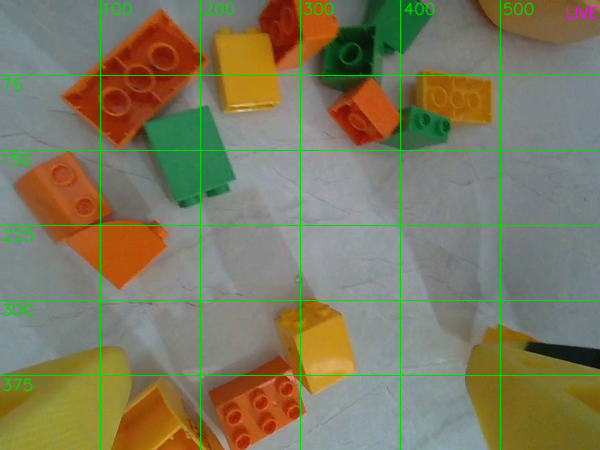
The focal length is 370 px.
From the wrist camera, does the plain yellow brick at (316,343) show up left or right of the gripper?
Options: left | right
right
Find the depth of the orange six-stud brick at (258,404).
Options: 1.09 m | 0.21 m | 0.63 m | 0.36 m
0.21 m
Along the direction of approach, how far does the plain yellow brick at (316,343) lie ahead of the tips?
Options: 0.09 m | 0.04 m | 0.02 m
0.09 m
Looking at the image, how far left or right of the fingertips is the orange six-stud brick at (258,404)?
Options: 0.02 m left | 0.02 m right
0.02 m left
